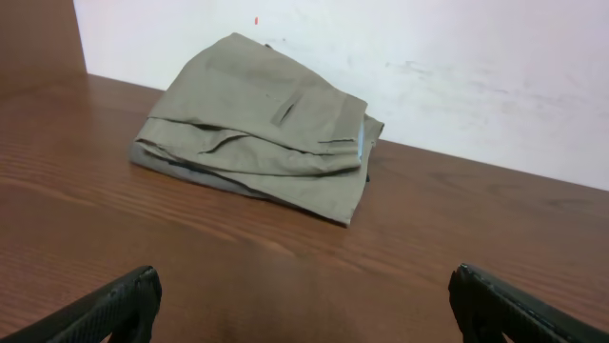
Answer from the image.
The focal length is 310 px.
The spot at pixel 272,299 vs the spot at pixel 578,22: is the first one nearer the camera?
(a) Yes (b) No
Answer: a
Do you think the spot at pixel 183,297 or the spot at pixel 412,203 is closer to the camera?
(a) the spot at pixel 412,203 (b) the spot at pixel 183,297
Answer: b
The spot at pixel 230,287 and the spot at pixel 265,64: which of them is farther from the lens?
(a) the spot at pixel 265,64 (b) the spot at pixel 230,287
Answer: a
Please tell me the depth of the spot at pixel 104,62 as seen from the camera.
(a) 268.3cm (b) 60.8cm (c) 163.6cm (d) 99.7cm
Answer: b
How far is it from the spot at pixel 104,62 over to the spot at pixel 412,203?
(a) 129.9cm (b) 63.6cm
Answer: b
